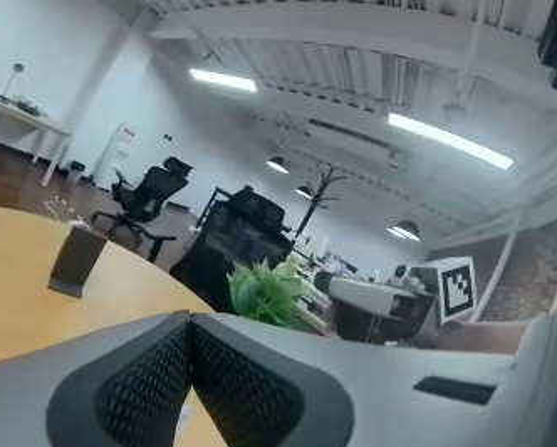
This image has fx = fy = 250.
Q: Camera-to-spot at [405, 76] range? Roughly is fine.
A: 2.5 meters
Q: Estimate depth: the card stand at [76, 261]. Roughly is fine.
A: 0.4 meters
Q: Estimate the camera's range to the spot at [405, 138]. Roughly is fine.
A: 3.5 meters
Q: Is the spot at [262, 173] farther from the camera than the spot at [333, 29], or is it the other way around?
A: the spot at [262, 173]
Q: What's the range from the camera to the spot at [202, 234]? Roughly is fine.
A: 1.4 meters
Q: Is the separation between the spot at [398, 155] and the camera under 6 meters? Write 1 for yes and 0 for no.
A: 1
Q: Straight-line distance, the spot at [62, 54] to the card stand at [76, 261]? Roughly is fine.
A: 3.7 meters
